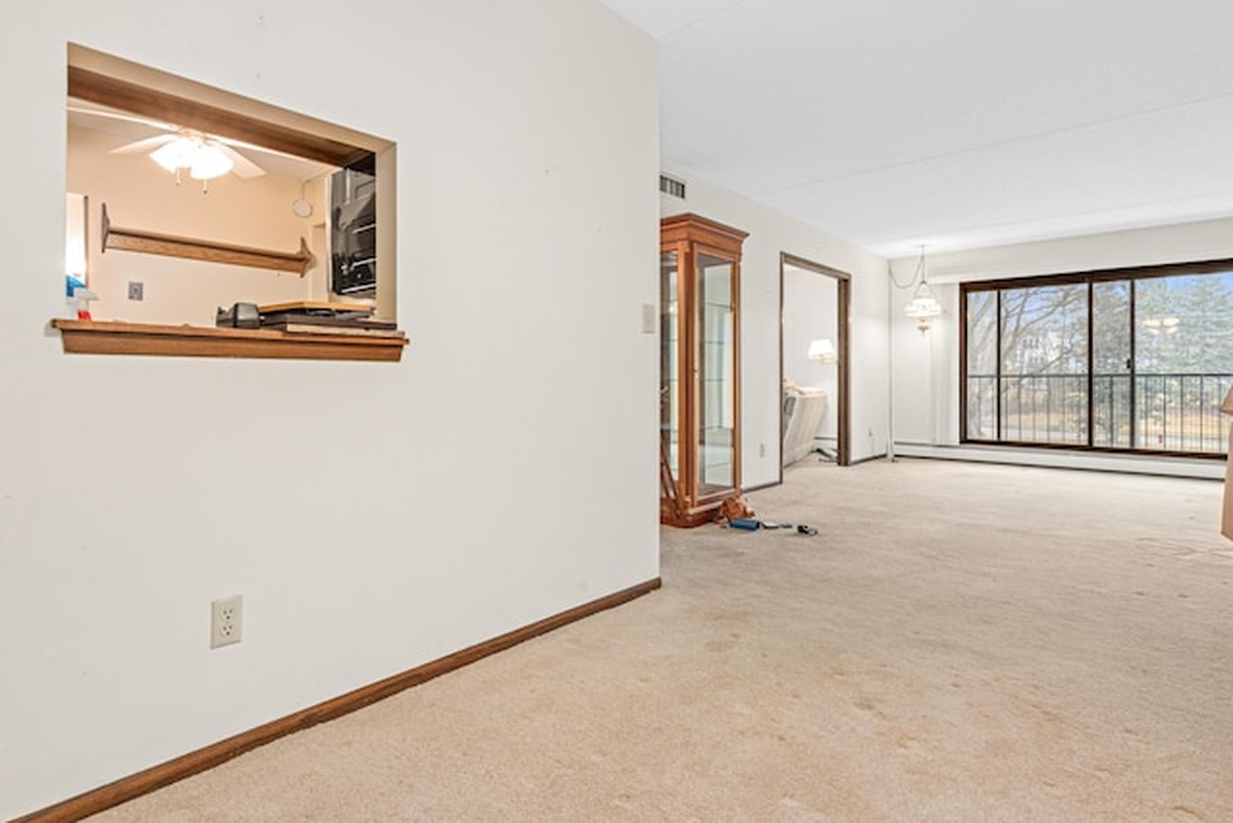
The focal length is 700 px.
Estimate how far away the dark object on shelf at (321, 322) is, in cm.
181.7
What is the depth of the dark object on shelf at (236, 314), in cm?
175.1
